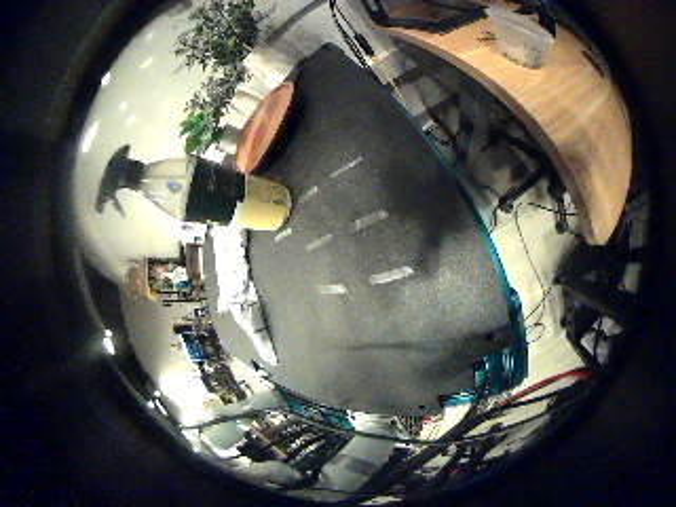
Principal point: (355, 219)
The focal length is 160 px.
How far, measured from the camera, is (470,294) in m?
0.116

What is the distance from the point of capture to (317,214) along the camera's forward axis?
213 mm

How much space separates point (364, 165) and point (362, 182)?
0.072 ft

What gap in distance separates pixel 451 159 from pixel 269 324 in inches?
40.67

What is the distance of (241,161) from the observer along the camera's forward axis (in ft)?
1.056

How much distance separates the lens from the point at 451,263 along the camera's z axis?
12.9 centimetres

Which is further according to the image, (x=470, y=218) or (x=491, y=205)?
(x=491, y=205)

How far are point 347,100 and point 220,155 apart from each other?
76.8 cm

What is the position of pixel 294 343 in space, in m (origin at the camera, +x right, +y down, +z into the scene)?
(-0.112, 0.216, 0.207)

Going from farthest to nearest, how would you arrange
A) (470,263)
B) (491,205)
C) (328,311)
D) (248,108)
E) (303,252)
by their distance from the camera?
(491,205)
(248,108)
(303,252)
(328,311)
(470,263)

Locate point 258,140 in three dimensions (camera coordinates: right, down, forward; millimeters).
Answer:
(-224, -164, 288)

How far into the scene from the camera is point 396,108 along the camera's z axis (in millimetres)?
178

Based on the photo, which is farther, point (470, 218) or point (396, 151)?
point (396, 151)

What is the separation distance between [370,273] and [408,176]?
111 millimetres

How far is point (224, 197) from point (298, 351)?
261 millimetres

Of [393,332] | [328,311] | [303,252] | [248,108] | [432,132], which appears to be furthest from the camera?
[432,132]

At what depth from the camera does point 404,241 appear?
0.501ft

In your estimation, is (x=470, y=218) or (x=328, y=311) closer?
(x=470, y=218)

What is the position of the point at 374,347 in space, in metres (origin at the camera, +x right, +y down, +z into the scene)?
(0.016, 0.152, 0.147)

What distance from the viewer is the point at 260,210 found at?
195 millimetres

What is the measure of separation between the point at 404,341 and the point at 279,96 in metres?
0.500

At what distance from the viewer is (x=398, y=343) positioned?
0.450ft

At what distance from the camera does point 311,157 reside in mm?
238
